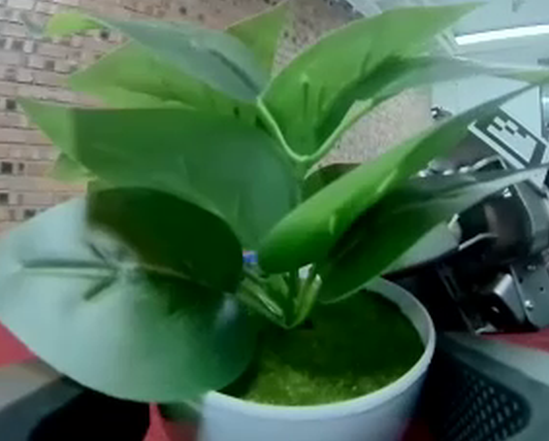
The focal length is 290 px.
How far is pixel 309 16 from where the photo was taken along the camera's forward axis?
76.92 inches

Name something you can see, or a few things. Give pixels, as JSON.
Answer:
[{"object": "green leafy plant", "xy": [249, 140]}]

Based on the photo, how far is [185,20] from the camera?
4.457 ft

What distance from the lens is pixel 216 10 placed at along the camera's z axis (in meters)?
1.464

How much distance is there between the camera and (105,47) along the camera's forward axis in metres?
1.138

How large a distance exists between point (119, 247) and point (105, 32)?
153.3 centimetres

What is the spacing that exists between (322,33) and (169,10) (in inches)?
51.02

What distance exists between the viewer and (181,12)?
1333 millimetres

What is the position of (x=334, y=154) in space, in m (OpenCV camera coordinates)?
(0.496, -0.546, 2.357)

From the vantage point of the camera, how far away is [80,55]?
42.28 inches

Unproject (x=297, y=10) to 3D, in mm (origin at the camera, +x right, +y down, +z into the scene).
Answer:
(157, -1551, 1871)

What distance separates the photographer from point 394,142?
10.082ft

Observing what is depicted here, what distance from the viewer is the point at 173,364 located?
9.3 centimetres
